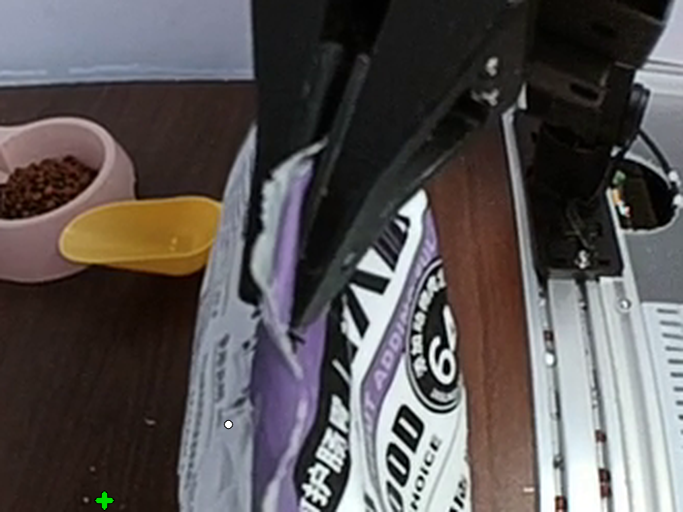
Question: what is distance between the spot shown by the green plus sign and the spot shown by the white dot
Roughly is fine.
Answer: 13 inches.

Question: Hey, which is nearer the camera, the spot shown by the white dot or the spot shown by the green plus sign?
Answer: The spot shown by the white dot.

